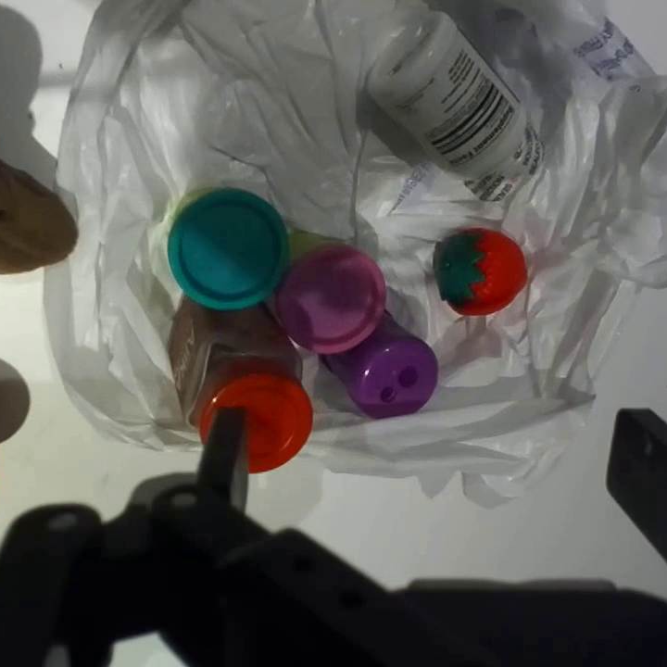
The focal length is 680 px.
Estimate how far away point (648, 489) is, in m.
0.143
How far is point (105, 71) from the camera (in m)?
0.266
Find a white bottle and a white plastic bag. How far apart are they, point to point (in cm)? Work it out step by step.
White bottle: pixel (434, 84), depth ≈ 28.8 cm
White plastic bag: pixel (220, 100), depth ≈ 30.7 cm
Difference across the image ≈ 9.3 cm
Depth difference = 30.7 − 28.8 = 1.9 cm
Total distance = √(difference across the image² + depth difference²) = √(9.3² + 1.9²) = 9.5 cm
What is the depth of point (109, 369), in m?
0.303
